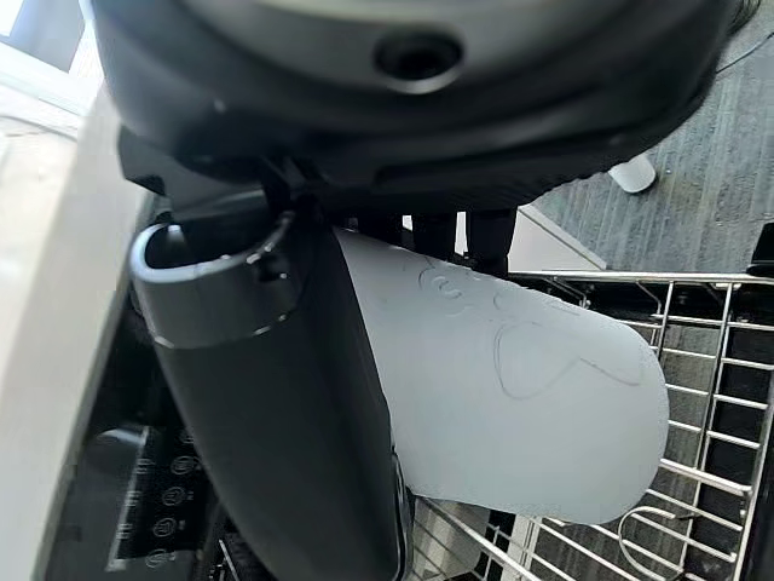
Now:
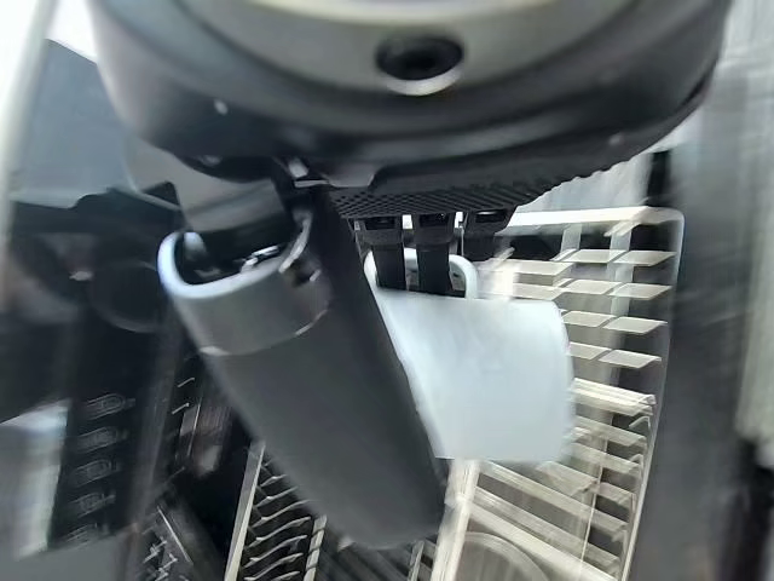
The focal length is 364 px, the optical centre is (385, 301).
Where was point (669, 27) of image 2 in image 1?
on the gripper
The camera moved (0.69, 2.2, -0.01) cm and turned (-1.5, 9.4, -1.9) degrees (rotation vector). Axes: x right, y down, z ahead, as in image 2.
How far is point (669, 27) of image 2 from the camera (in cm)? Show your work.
In image 1: it moves with the camera, so can't triangulate
Estimated depth ≈ 4.0 cm
